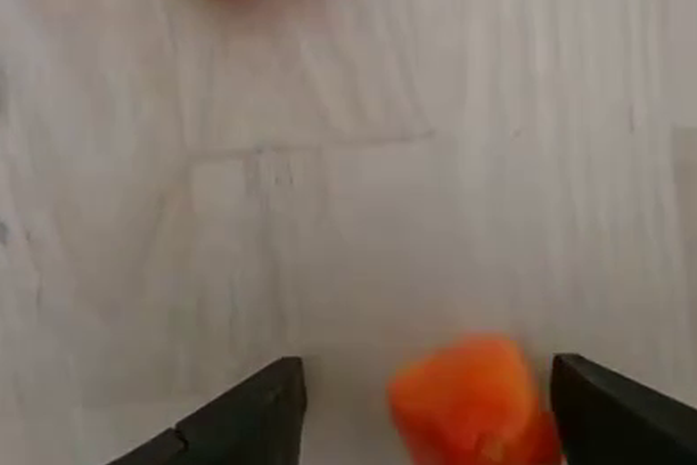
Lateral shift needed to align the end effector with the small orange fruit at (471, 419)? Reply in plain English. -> The lateral offset of the small orange fruit at (471, 419) from the gripper fingertips is 0.2 in right.
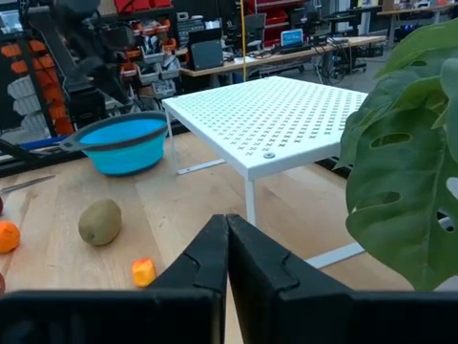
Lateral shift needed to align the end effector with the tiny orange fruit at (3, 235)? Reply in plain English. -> The lateral offset of the tiny orange fruit at (3, 235) from the gripper fingertips is 10.5 in left.
